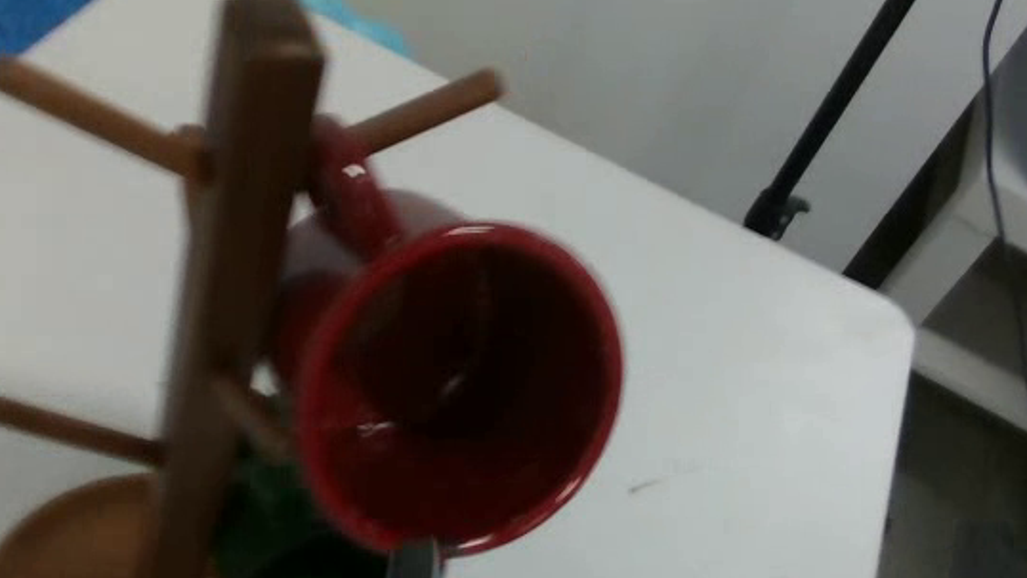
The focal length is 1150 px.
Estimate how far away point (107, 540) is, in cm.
47.9
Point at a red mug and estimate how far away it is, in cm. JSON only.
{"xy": [445, 350], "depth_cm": 36.9}
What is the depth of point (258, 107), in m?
0.278
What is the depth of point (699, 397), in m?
0.654
